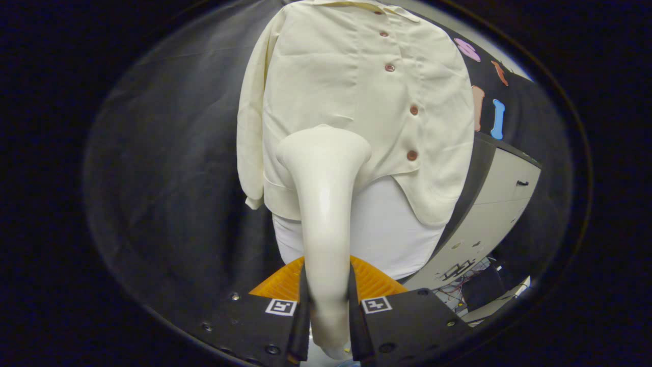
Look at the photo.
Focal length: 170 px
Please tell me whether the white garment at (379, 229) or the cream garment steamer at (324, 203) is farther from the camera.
white garment
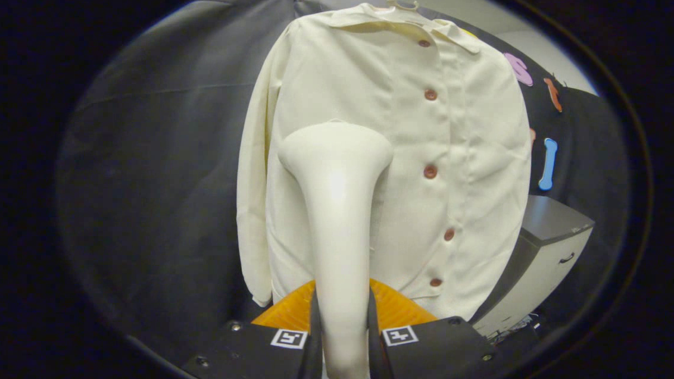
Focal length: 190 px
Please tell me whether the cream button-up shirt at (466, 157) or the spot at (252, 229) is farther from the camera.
spot at (252, 229)
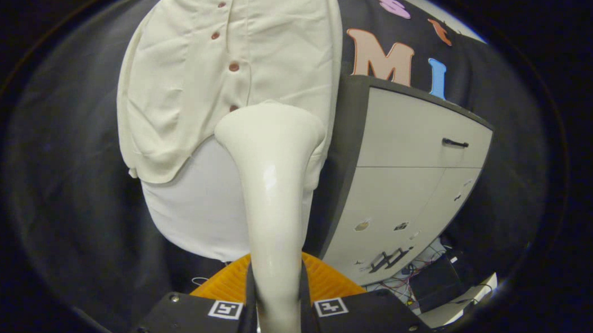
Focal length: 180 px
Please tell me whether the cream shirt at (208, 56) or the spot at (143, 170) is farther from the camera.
spot at (143, 170)
